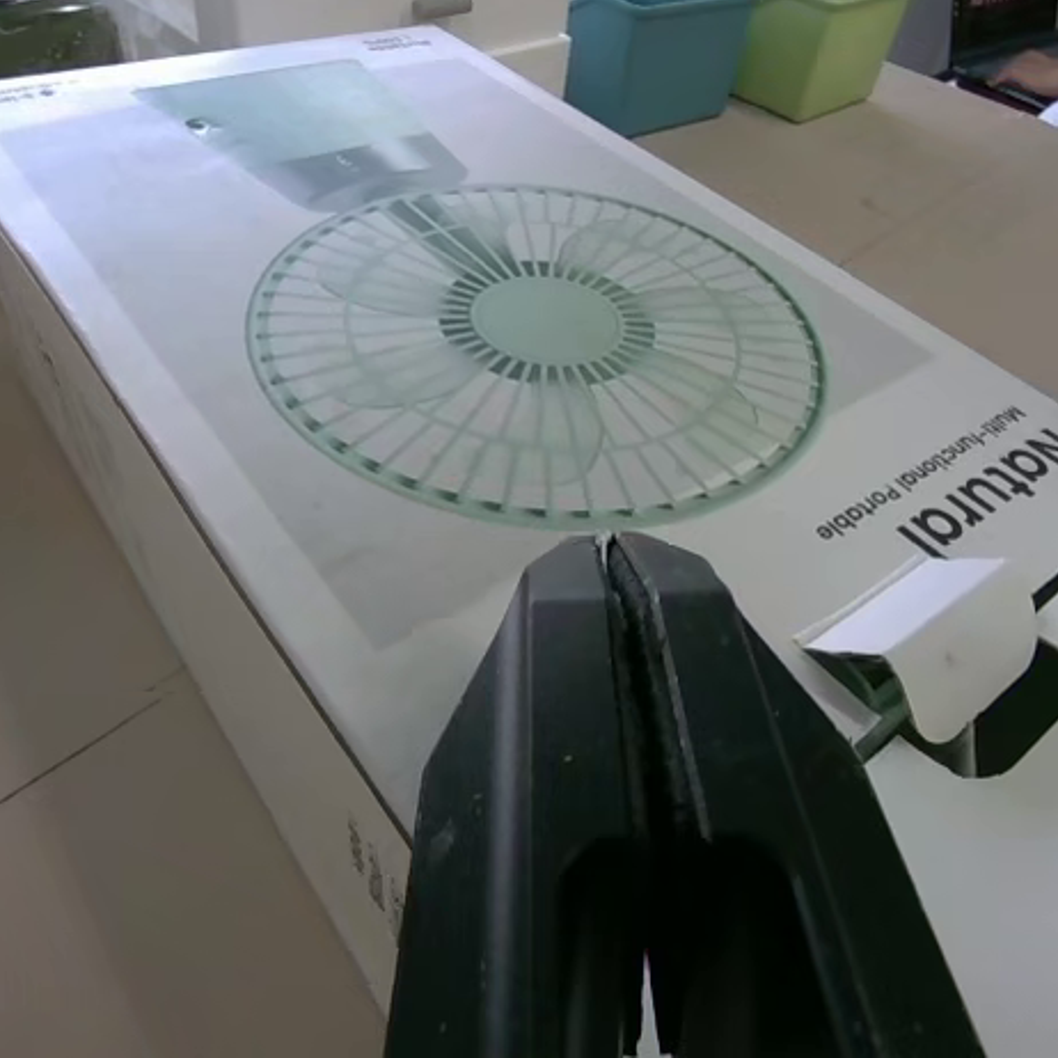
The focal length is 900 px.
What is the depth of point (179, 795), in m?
0.188
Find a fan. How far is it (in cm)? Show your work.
Pixel: (555, 358)
Opposite edges: (248, 319), (823, 391)
Size in the image = sqrt((823 - 248)^2 + (391 - 319)^2) = 579 px
True size ≈ 11.2 cm
Distance from the camera = focal length * true size / size in the image = 900 * 11.2 / 579 = 17.4 cm
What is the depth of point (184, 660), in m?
0.209
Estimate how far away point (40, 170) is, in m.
0.200
